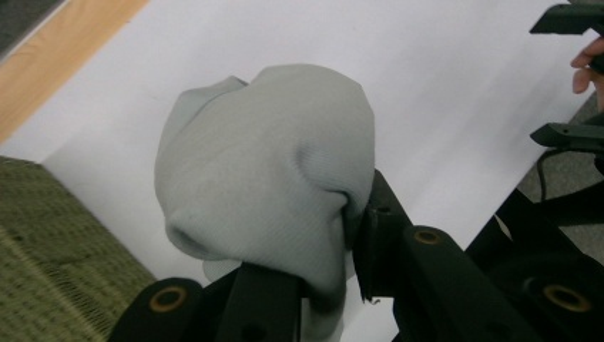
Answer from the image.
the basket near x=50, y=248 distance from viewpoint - 0.27 metres
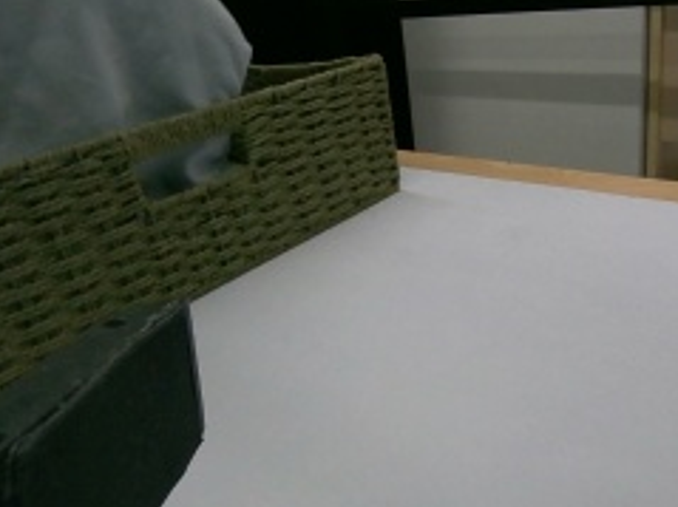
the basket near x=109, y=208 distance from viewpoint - 0.39 metres
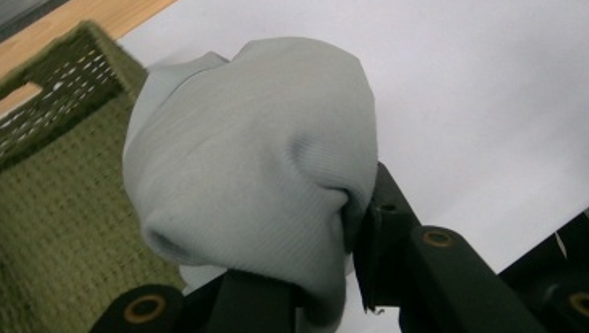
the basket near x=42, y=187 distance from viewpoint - 0.41 metres
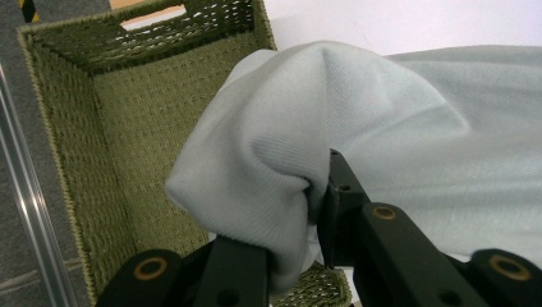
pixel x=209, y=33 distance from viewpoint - 0.39 metres
